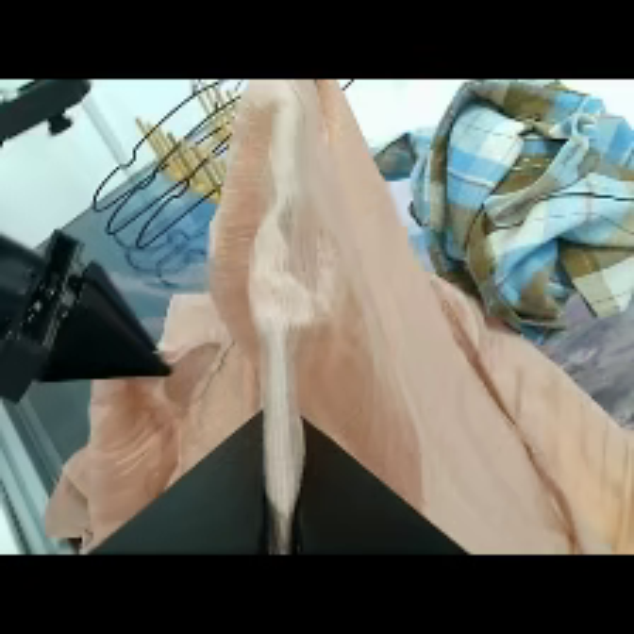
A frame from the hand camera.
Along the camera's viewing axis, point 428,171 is 619 mm out.
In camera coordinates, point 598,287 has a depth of 537 mm.
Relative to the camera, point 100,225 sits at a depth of 1035 mm.
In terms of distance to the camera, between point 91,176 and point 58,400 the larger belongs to point 91,176.
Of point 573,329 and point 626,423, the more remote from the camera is point 573,329.
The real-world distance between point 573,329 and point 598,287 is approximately 40 mm.
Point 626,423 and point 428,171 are 289 mm apart.
